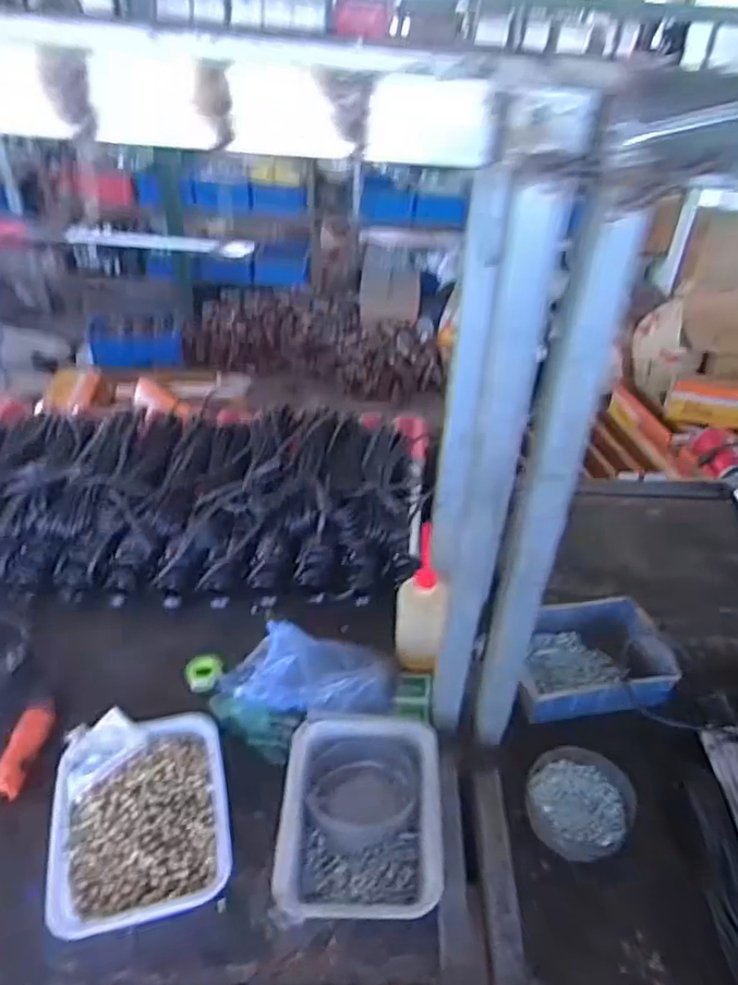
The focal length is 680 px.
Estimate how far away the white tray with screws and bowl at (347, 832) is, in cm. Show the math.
Endpoints: (358, 716), (357, 919)
Real size ≈ 25.6 cm
Apparent size = sqrt((358 - 357)^2 + (919 - 716)^2) = 203 px
Depth = focal length * real size / apparent size = 680 * 25.6 / 203 = 85.8 cm
